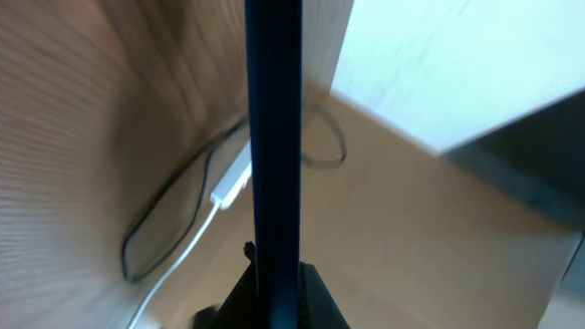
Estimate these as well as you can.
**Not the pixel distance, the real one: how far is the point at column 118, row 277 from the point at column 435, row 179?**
83.2 cm

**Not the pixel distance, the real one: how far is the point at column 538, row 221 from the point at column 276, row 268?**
107.2 cm

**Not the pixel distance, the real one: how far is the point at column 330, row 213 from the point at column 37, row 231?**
78.4 cm

